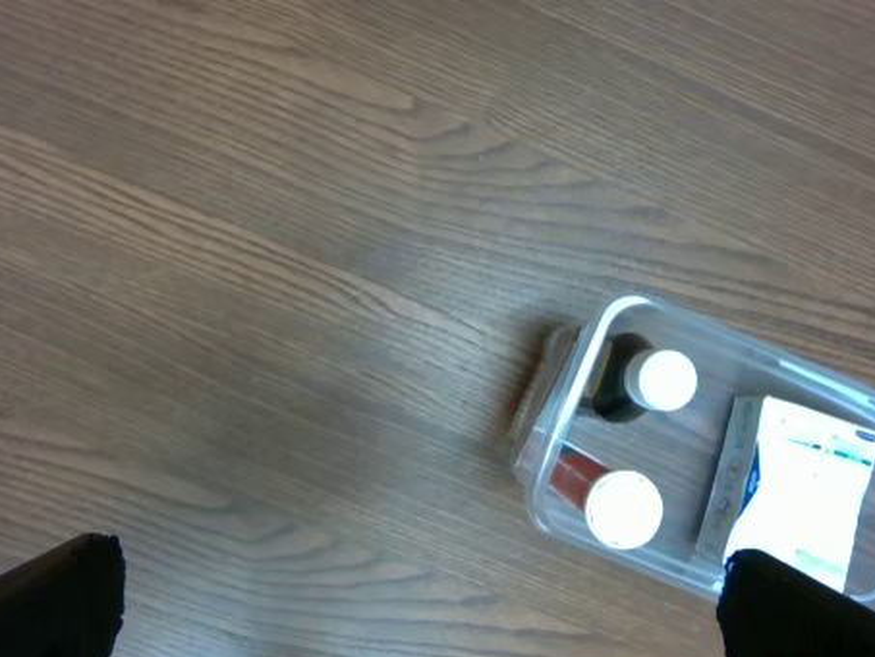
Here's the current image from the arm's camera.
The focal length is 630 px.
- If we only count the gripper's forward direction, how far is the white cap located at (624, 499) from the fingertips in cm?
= 14.6
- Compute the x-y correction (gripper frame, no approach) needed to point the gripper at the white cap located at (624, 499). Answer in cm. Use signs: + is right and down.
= (9.0, 10.7)
